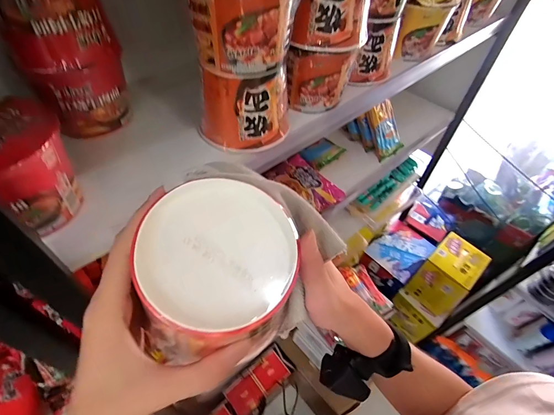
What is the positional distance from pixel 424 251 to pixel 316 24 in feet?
3.88

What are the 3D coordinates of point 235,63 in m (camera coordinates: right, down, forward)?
(-0.048, -0.169, 0.366)

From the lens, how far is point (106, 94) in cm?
42.2

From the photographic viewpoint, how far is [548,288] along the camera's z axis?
0.93m

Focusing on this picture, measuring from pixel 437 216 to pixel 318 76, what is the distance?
123.1 cm

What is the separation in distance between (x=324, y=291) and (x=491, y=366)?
5.429 feet

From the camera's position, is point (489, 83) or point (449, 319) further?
point (489, 83)

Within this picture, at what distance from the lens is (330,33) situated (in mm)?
426

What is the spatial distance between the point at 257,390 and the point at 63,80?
120.5 cm

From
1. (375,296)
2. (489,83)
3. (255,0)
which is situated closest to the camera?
(255,0)

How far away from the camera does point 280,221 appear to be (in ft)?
0.75

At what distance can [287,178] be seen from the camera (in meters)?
0.74

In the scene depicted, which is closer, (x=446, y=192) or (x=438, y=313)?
(x=438, y=313)

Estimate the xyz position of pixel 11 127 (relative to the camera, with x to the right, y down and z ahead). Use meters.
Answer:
(-0.259, -0.078, 0.305)

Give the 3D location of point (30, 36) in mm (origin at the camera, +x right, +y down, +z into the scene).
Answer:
(-275, -190, 348)

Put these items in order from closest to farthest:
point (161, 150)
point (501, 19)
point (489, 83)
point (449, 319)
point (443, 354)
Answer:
point (161, 150)
point (501, 19)
point (449, 319)
point (443, 354)
point (489, 83)

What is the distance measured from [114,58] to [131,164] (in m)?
0.16

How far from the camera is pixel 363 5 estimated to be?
1.432 ft

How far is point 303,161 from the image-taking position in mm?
792

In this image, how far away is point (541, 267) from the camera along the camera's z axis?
1.02 metres

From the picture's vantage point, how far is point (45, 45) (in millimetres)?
361

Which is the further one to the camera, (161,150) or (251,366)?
(251,366)

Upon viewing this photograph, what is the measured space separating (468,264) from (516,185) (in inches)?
22.71
